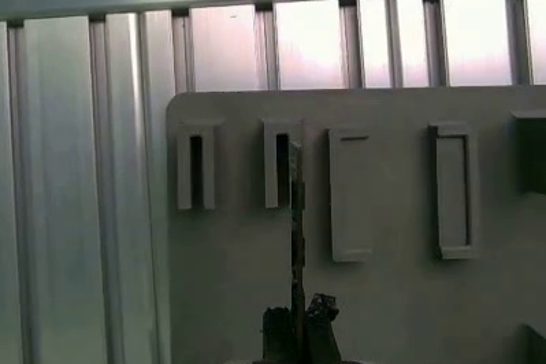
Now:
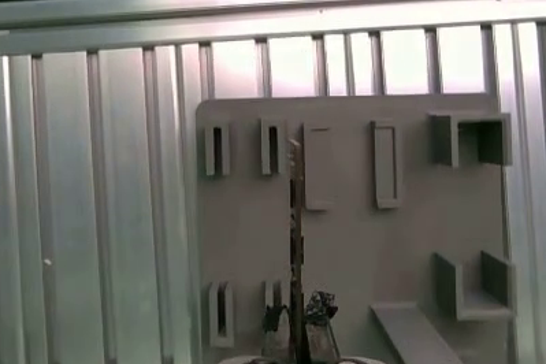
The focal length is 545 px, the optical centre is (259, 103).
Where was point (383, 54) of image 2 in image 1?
[444, 27]
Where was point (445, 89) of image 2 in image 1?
[537, 80]
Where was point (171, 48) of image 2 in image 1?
[131, 18]
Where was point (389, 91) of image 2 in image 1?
[453, 82]
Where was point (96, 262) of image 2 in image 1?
[18, 335]
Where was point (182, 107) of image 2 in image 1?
[147, 106]
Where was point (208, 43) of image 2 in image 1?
[186, 10]
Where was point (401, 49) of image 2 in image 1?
[471, 21]
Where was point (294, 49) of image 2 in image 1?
[314, 20]
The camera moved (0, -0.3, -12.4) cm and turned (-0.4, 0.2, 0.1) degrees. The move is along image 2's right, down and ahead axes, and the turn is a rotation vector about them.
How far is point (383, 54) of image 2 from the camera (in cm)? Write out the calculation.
Match in image 1: (444, 27)
Lens distortion: small
Without the rotation = (444, 27) rotated by (0.4, -0.2, -0.1) degrees = (442, 23)
Disparity in x = 442 - 383 = 59 px
Pixels from centre = 442 - 259 = 183 px
Depth = (focal length · move right - pixels from centre · move ahead) / disparity = (545 · 0 - 183 · (-12.4)) / 59 = (0 - (-2269.2)) / 59 = 2269.2 / 59 = 38.5 cm
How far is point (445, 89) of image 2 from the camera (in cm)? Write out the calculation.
Match in image 1: (537, 80)
Lens distortion: small
Without the rotation = (537, 80) rotated by (0.4, -0.2, -0.1) degrees = (535, 76)
Disparity in x = 535 - 445 = 90 px
Pixels from centre = 535 - 259 = 276 px
Depth = (focal length · move right - pixels from centre · move ahead) / disparity = (545 · 0 - 276 · (-12.4)) / 90 = (0 - (-3422.4)) / 90 = 3422.4 / 90 = 38.0 cm
